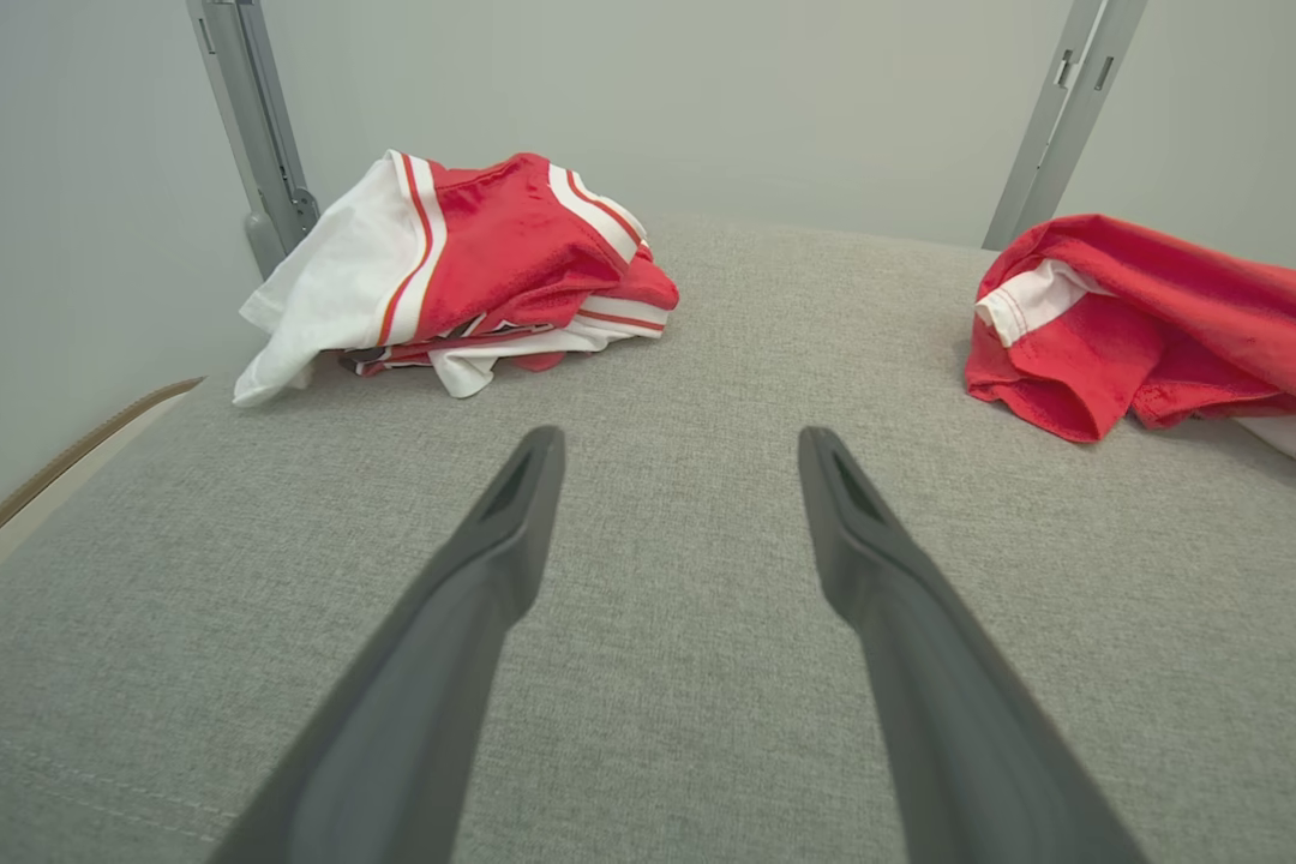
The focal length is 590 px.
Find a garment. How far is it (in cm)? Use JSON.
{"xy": [462, 268], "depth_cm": 26.3}
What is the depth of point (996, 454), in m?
0.259
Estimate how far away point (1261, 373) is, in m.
0.247
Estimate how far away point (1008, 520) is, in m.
0.232
